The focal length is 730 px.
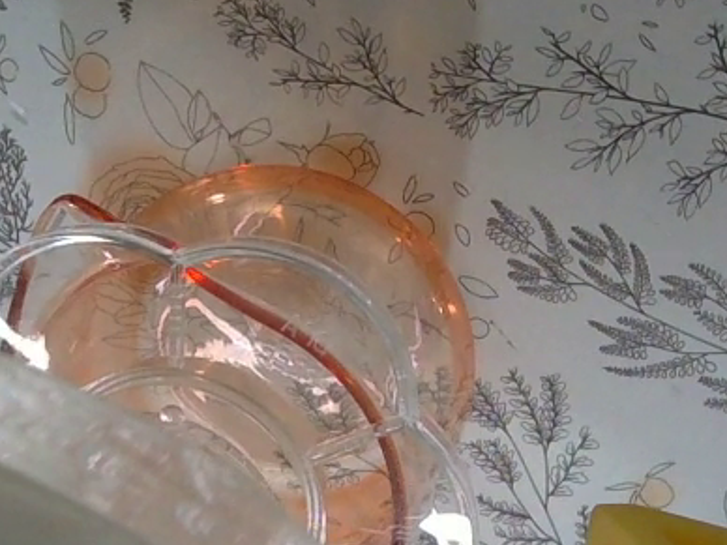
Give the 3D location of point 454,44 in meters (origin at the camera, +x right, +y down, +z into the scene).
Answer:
(0.023, -0.058, 0.187)

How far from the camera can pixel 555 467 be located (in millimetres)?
207

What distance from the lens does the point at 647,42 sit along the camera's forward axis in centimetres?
18.2

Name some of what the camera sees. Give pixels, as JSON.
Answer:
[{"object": "dripper", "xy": [259, 321]}]

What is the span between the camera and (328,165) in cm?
19.6

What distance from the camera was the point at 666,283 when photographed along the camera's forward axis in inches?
7.62

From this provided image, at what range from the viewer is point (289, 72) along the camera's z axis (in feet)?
0.630

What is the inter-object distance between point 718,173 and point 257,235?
0.121 m

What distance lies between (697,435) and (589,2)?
11.9 centimetres

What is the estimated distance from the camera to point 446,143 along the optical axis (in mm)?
192

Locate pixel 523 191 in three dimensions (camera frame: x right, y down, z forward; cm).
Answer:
(4.2, -2.1, 19.2)

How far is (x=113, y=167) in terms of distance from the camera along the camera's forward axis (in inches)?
7.94

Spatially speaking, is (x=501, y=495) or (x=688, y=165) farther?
(x=501, y=495)

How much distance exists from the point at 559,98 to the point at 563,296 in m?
0.052

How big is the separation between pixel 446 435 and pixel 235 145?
0.100m

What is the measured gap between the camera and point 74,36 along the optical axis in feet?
0.641
